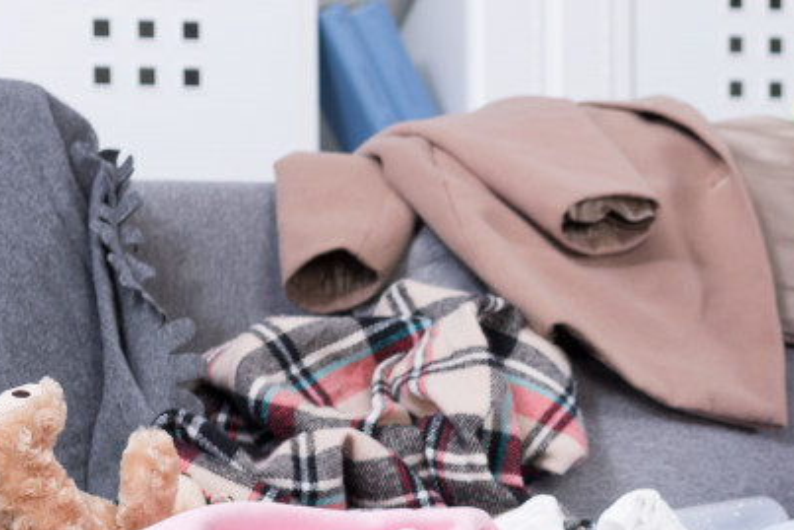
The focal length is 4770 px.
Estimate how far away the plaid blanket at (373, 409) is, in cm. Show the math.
Edges: (157, 422), (587, 436)
Physical size ≈ 32.5 cm
Apparent size = √((587 − 157)² + (436 − 422)²) = 430 px
Distance = focal length × physical size ÷ apparent size = 4770 × 32.5 ÷ 430 = 360.5 cm
